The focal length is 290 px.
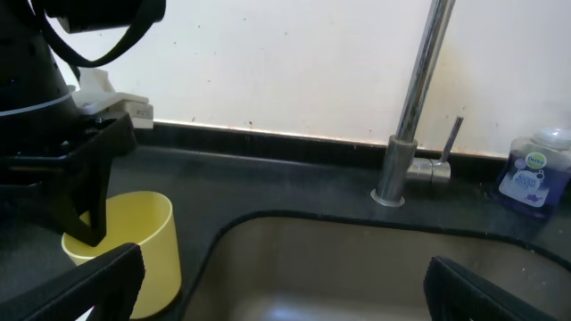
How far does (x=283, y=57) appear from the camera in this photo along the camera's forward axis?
1.429 feet

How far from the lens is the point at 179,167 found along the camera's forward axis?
0.46 m

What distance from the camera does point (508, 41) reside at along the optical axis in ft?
1.30

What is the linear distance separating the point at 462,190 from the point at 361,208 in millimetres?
183

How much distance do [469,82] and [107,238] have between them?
0.49 m

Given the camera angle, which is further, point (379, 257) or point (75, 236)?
point (379, 257)

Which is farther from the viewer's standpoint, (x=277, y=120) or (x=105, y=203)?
(x=277, y=120)

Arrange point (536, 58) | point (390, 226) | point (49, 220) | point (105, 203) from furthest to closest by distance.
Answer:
point (536, 58)
point (390, 226)
point (105, 203)
point (49, 220)

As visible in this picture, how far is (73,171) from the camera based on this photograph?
6.57 inches

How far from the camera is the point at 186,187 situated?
0.41 meters

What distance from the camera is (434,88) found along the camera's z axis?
0.43 m

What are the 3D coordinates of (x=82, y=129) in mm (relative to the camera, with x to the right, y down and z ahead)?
(-133, -22, 191)

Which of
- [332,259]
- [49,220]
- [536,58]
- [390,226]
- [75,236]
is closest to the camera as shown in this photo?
[49,220]

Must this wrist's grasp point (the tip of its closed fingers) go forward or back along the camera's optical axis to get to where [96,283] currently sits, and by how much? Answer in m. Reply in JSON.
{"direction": "back", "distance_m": 0.026}

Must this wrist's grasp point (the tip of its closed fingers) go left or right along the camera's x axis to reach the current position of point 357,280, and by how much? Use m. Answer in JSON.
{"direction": "right", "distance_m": 0.077}

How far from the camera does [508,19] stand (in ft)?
1.26

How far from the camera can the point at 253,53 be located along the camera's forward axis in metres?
0.44

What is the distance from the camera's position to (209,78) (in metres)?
0.46

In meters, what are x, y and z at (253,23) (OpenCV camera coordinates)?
(-0.043, -0.201, 0.419)

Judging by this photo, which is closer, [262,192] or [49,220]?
[49,220]

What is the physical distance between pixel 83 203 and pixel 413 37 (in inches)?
17.11

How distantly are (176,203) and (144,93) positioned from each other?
0.22m

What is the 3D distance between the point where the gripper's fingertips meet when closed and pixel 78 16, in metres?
0.18

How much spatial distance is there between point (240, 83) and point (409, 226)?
0.32 m

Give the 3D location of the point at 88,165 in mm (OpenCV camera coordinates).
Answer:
(-120, 1, 178)

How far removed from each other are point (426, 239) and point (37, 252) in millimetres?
437

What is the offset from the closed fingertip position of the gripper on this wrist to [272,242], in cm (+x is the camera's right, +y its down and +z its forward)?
(-1.4, 6.1, 23.8)
